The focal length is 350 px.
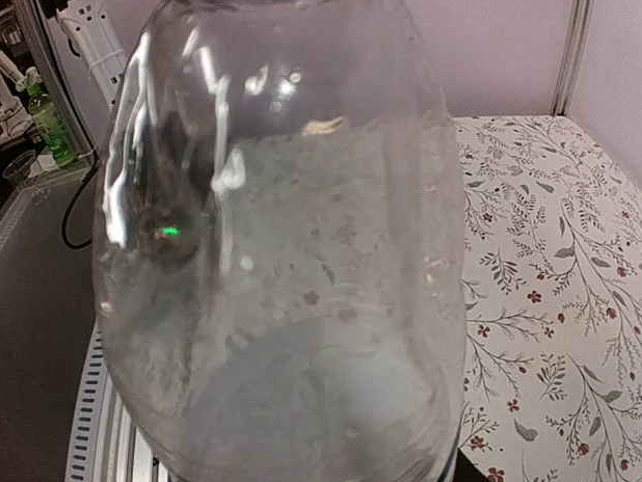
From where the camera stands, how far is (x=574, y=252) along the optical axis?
37.0 cm

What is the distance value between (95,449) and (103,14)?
48.9 cm

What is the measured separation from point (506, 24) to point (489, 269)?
19.23 inches

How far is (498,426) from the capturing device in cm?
25.8

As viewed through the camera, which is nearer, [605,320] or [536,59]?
[605,320]

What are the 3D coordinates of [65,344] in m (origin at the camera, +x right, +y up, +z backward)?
(-0.320, -0.129, -0.353)

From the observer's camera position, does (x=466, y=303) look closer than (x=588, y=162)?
Yes

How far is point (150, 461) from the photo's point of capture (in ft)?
0.858

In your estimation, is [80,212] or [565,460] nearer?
[565,460]

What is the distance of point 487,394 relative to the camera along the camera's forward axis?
28.0 centimetres

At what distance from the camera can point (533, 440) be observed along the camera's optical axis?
241mm

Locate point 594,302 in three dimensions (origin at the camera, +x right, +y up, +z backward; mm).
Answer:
(316, -71, -320)

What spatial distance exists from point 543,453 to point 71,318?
1.810 feet

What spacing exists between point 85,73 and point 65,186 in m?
0.236

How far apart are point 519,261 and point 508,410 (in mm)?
183

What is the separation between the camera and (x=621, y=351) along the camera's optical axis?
27.4cm

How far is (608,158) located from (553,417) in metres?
0.512

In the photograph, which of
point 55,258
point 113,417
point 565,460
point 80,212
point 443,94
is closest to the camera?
point 565,460

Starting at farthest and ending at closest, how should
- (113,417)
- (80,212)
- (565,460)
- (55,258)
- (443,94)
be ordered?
(443,94) > (80,212) > (55,258) > (113,417) > (565,460)

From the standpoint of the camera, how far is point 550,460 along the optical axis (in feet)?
0.738

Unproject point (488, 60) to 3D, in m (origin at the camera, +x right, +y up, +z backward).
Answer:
(0.325, 0.350, -0.575)

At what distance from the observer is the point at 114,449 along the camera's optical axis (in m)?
0.268

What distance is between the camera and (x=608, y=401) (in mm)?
245
